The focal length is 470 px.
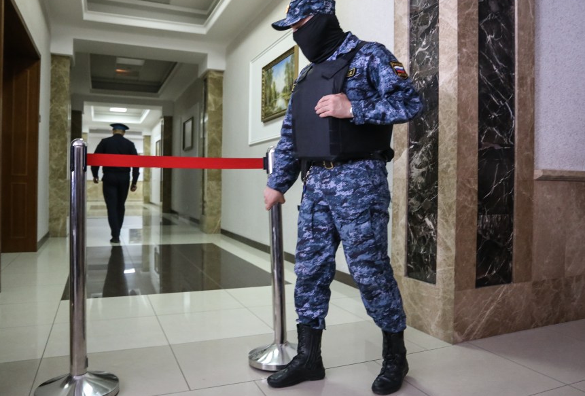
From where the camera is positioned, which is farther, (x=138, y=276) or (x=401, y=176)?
(x=138, y=276)

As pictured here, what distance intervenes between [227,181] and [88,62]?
13.7 feet

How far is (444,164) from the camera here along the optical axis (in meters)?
2.42

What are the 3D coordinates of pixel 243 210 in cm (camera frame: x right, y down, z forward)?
(-66, 17, 638)

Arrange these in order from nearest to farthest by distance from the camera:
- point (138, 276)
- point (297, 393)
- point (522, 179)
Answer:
1. point (297, 393)
2. point (522, 179)
3. point (138, 276)

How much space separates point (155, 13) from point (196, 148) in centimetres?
323

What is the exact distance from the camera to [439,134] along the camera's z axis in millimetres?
2458

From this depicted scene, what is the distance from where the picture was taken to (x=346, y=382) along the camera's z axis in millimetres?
1912

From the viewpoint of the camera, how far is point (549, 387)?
1881 mm

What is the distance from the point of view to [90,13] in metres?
6.33

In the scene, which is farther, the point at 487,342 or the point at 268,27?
the point at 268,27

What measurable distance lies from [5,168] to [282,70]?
10.6ft

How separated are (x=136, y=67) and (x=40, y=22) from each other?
4407 mm

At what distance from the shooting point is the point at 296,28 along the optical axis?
6.25 feet

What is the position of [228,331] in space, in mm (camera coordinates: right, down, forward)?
(-346, 727, 2584)

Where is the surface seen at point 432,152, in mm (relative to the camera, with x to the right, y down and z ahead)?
(751, -244, 2519)

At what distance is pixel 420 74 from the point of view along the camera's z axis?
2.62 meters

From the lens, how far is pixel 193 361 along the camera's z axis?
214cm

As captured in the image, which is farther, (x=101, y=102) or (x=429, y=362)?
(x=101, y=102)

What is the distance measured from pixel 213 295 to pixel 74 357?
167cm

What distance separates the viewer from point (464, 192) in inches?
94.2

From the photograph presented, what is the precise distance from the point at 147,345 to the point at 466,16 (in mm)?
2293

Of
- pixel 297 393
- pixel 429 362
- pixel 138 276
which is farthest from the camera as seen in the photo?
pixel 138 276
